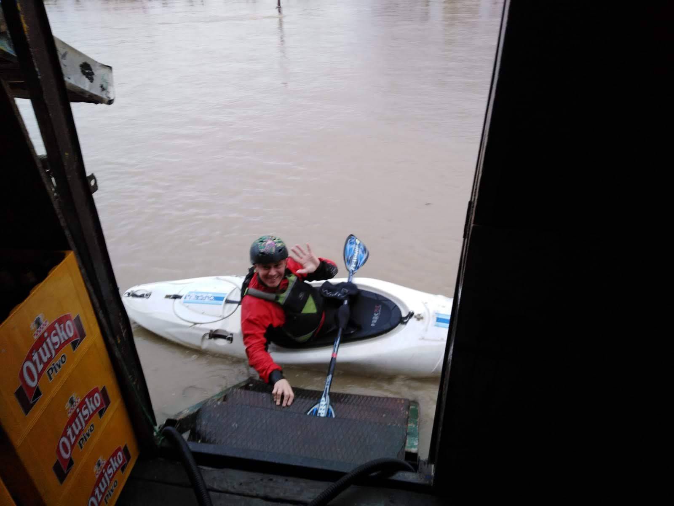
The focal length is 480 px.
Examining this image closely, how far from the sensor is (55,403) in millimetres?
1552

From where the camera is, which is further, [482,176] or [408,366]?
[408,366]

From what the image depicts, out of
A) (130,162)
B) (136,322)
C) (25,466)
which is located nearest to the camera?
(25,466)

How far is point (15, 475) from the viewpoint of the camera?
4.75ft

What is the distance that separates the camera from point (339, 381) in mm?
4043

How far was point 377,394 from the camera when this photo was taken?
3.94 m

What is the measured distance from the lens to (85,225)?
5.46ft

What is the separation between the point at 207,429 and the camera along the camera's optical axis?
256 cm

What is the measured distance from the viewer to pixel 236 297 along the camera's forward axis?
4.33 metres

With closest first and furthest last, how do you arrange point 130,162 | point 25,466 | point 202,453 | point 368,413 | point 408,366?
1. point 25,466
2. point 202,453
3. point 368,413
4. point 408,366
5. point 130,162

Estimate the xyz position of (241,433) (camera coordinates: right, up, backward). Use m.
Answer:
(-0.51, -0.95, -2.55)

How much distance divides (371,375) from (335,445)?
5.13 feet

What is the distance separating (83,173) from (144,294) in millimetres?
3210

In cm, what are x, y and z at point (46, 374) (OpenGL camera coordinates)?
(-90, -38, -150)

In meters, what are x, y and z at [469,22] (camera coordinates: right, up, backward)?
(5.44, 9.51, -19.91)

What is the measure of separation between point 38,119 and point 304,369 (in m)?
2.97

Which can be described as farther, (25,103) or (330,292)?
(25,103)

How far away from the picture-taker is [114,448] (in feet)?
6.28

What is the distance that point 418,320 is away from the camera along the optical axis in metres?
3.93

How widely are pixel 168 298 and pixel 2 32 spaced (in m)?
3.39

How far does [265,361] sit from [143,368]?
184 centimetres

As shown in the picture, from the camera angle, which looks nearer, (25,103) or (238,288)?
(238,288)

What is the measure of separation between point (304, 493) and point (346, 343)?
6.32ft
